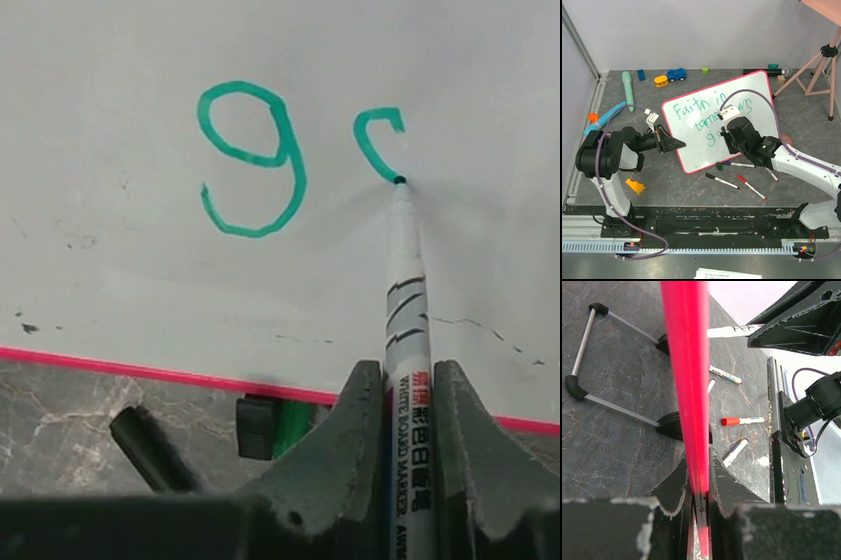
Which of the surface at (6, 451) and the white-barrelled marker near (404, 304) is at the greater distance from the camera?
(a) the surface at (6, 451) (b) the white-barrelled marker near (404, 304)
(a) the surface at (6, 451)
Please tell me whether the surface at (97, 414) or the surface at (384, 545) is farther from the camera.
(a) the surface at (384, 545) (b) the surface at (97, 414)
(b) the surface at (97, 414)
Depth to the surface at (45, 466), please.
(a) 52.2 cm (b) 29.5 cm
(b) 29.5 cm
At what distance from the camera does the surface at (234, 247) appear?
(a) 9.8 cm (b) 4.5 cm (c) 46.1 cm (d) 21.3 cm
(d) 21.3 cm
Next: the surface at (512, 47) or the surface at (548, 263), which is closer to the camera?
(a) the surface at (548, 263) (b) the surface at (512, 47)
(b) the surface at (512, 47)
